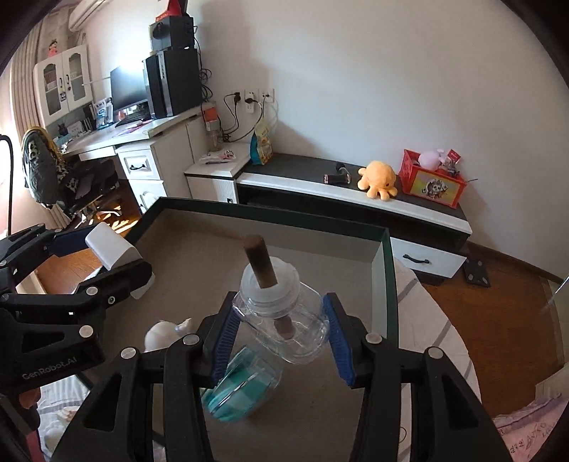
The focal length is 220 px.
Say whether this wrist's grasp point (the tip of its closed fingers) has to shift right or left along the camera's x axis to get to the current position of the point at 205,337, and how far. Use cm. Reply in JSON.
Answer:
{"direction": "left", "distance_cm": 3.1}

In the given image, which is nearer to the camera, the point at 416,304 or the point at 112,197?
the point at 416,304

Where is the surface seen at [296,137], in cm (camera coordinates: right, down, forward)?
(9.0, -58.3, 110.3)

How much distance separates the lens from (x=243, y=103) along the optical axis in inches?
40.15

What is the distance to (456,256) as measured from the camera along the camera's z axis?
0.83 m

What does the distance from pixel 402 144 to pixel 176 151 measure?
1.15 m

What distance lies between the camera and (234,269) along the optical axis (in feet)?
0.78

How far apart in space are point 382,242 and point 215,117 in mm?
1175

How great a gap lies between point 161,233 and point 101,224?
0.14 metres

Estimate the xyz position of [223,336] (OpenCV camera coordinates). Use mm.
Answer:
(-23, 37, 80)

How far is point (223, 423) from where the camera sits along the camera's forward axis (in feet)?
0.41

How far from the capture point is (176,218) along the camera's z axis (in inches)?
10.34

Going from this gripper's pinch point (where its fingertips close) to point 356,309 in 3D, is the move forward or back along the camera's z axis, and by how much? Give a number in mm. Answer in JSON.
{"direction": "forward", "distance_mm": 69}

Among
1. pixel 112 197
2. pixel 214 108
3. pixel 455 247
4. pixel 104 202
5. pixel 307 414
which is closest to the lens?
pixel 307 414

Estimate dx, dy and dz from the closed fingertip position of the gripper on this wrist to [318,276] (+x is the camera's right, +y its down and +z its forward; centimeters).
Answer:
(4.0, -0.1, 10.0)

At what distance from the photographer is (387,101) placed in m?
0.82

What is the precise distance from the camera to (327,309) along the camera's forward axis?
0.10 meters

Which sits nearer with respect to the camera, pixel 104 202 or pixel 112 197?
pixel 104 202

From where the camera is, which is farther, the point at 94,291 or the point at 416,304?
the point at 416,304

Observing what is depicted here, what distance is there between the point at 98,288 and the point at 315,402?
171 millimetres

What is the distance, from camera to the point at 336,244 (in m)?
0.23

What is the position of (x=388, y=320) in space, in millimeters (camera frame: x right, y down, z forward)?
(85, 60, 149)

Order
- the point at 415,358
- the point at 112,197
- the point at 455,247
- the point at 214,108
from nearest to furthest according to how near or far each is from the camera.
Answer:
the point at 415,358
the point at 455,247
the point at 214,108
the point at 112,197

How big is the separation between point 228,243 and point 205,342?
0.19 metres

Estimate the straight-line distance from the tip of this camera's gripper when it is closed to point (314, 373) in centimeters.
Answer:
8.3

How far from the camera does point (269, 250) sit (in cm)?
25.4

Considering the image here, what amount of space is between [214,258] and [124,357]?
0.19m
